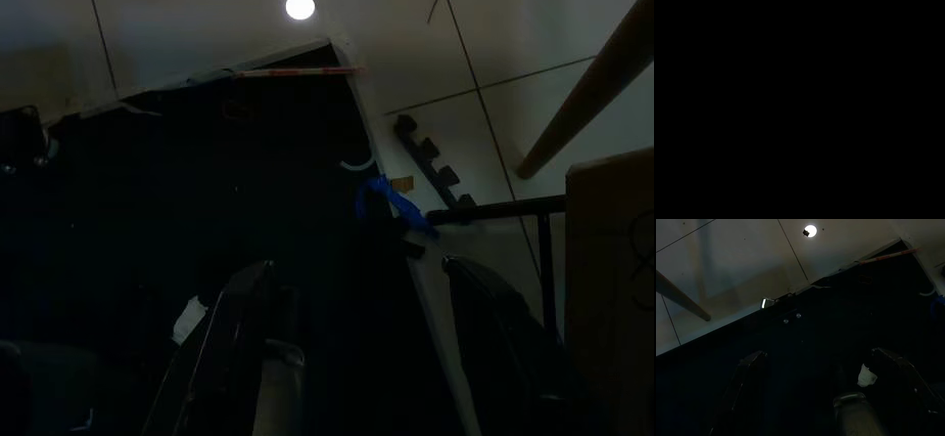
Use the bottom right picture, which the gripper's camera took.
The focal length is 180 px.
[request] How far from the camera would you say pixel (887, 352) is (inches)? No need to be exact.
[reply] 4 in
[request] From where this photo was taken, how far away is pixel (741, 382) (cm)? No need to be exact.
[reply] 8 cm
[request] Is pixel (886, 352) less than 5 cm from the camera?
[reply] no
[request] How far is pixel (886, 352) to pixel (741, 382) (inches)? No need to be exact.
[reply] 3 in
